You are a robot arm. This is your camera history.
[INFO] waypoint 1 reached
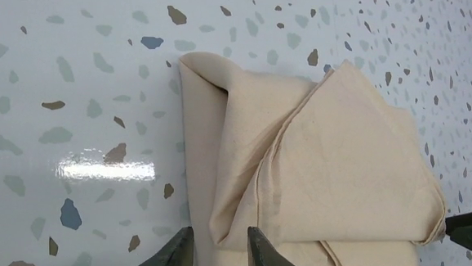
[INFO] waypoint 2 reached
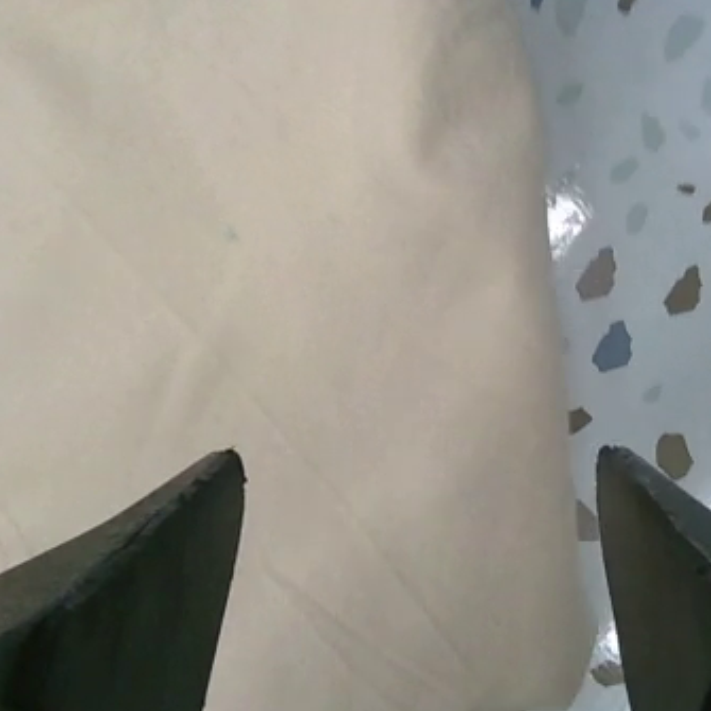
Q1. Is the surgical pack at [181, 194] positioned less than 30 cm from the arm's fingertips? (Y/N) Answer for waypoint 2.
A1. Y

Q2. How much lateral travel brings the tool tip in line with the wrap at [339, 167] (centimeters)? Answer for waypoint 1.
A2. 9.2 cm to the right

